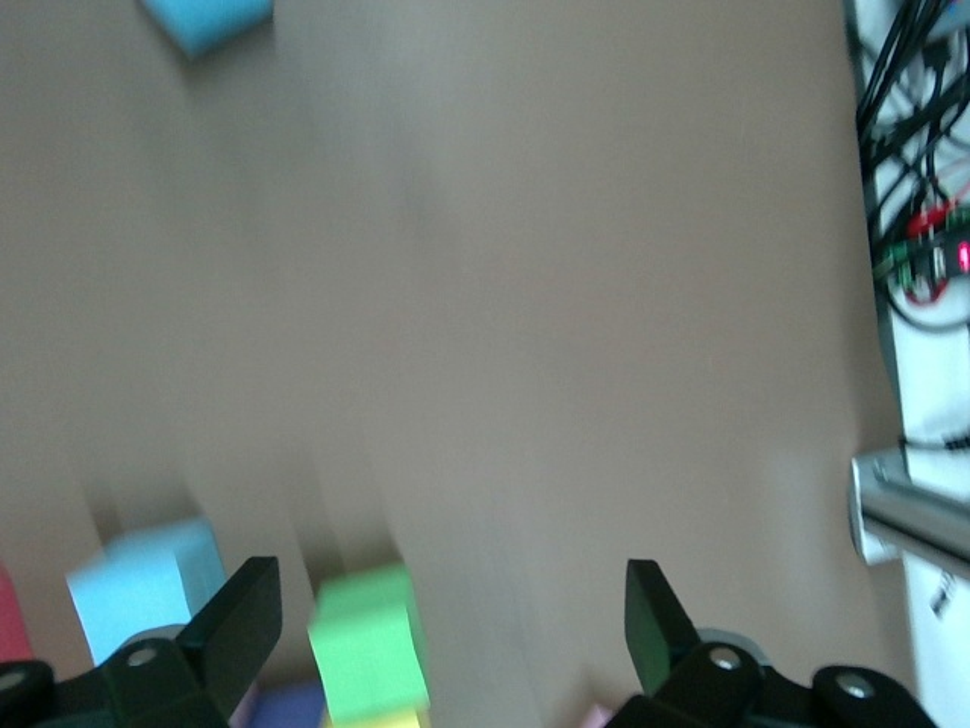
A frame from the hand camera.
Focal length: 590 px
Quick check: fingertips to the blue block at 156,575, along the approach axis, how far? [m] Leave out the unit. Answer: 0.159
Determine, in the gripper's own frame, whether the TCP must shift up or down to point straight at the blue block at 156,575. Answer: down
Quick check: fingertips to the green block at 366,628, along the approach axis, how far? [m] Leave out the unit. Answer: 0.168
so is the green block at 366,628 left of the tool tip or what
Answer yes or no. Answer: Yes
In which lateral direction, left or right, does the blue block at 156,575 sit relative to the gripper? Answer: left
